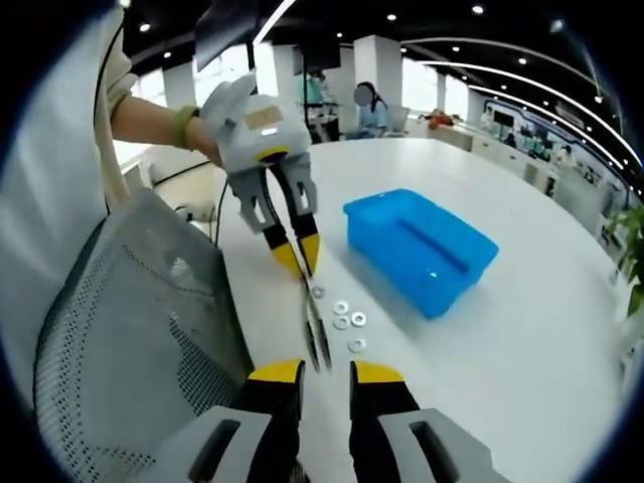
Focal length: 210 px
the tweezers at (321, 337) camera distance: 0.185 m
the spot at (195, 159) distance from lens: 3.307 m
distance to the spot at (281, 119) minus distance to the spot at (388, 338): -0.054 m
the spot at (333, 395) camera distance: 0.144 m
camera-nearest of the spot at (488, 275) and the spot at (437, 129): The spot at (488, 275)
